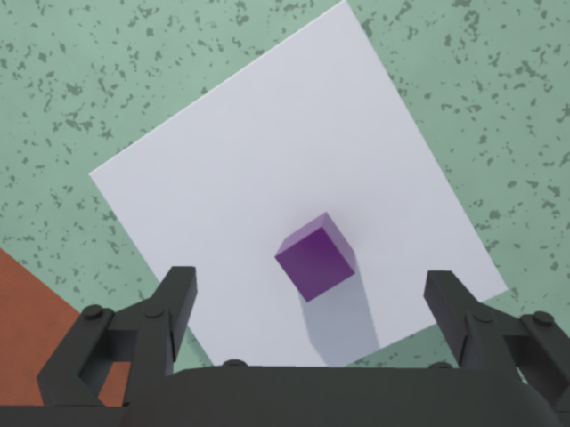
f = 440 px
Prompt: For the surface at (346,78) and the surface at (36,390), which is farther from the camera?
a) the surface at (346,78) b) the surface at (36,390)
Response: b

Prompt: For the block at (316,257) and the surface at (552,234), which is farther from the camera?
a) the surface at (552,234) b) the block at (316,257)
Response: a

Prompt: For the box at (280,178) and the surface at (28,163), which is farther from the camera?
a) the surface at (28,163) b) the box at (280,178)
Response: a

Prompt: For the surface at (111,373) and the surface at (320,66), which is farther from the camera?
a) the surface at (320,66) b) the surface at (111,373)
Response: b

Prompt: Distance between the block at (316,257) and the surface at (36,390) please
a) 126.2cm b) 242.5cm
Response: a

